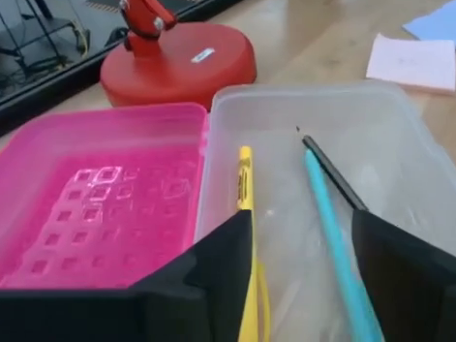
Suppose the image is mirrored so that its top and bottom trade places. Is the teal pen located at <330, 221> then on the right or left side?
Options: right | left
right
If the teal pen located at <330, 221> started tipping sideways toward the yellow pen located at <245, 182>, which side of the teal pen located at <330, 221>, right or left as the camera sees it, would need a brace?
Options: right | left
left
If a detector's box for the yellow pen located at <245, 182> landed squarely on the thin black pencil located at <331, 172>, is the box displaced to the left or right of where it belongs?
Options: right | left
right
